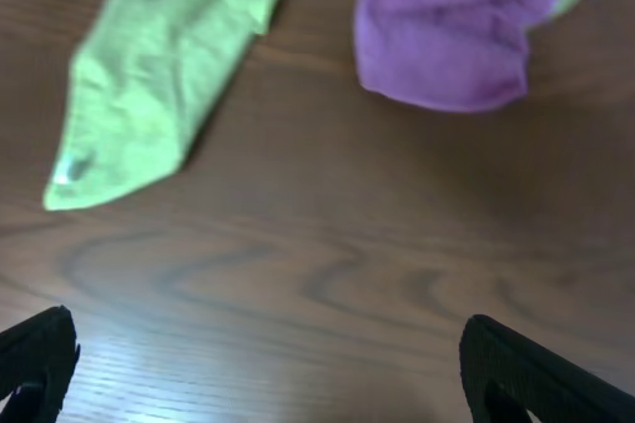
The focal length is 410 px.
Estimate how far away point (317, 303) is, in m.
0.37
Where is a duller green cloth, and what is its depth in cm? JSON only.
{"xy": [181, 21], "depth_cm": 37.5}
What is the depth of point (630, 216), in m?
0.37
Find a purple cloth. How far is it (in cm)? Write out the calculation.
Position in the image: (441, 23)
Endpoints: (356, 43), (527, 43)
Size in pixels = 527 − 356 = 171 px
Physical size ≈ 15.9 cm
Distance from the camera = focal length × physical size / size in pixels = 410 × 15.9 / 171 = 38.1 cm
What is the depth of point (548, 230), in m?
0.37
